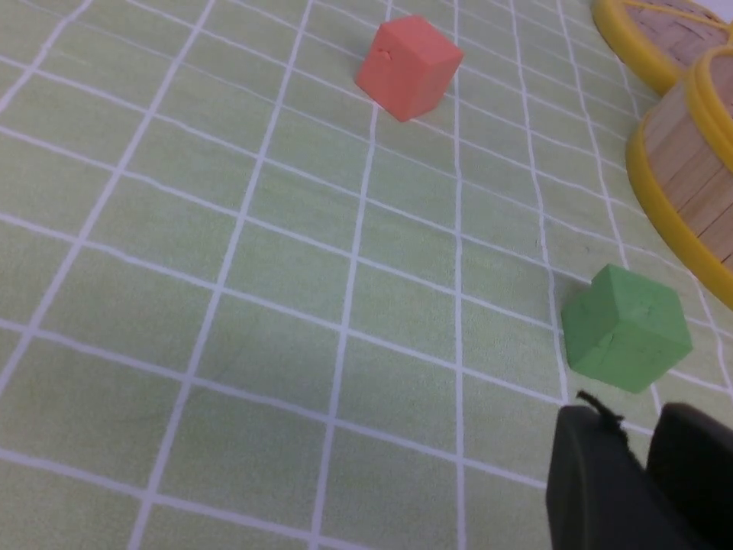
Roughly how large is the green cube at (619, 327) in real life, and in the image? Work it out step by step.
Physical size ≈ 5.4 cm
Edges: (564, 307), (687, 353)
Size in the image = √((687 - 564)² + (353 - 307)²) = 131 px
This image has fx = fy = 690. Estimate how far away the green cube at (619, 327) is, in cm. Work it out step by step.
Distance = focal length · physical size / size in the image = 690 · 5.4 / 131 = 28.4 cm
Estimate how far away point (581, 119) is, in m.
0.458
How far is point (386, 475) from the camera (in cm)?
22.5
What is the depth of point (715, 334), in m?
0.354
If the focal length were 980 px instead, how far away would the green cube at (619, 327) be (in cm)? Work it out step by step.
Distance = focal length · physical size / size in the image = 980 · 5.4 / 131 = 40.4 cm
